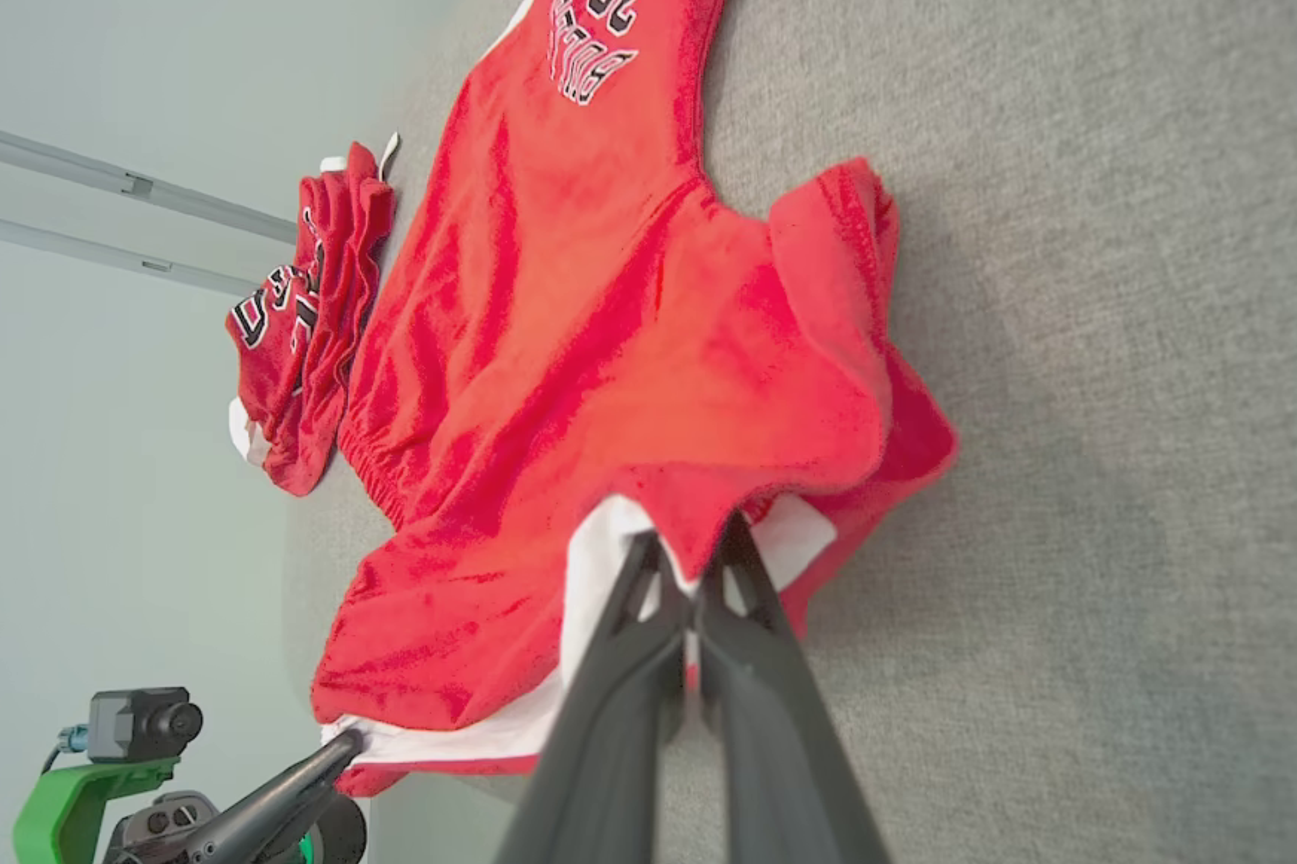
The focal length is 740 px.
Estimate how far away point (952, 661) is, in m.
0.163
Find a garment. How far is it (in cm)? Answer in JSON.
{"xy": [290, 323], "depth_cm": 49.4}
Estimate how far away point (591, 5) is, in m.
0.259
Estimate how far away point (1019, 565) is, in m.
0.150
